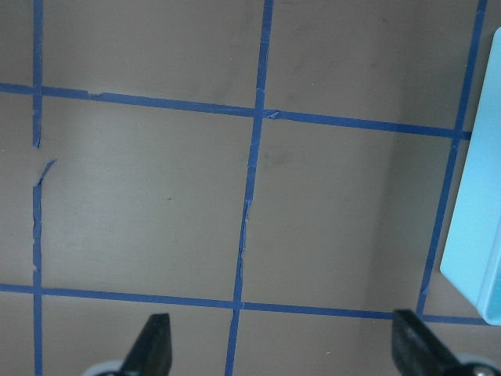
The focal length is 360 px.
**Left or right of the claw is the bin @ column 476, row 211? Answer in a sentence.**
To line up with the bin @ column 476, row 211, the gripper must shift right.

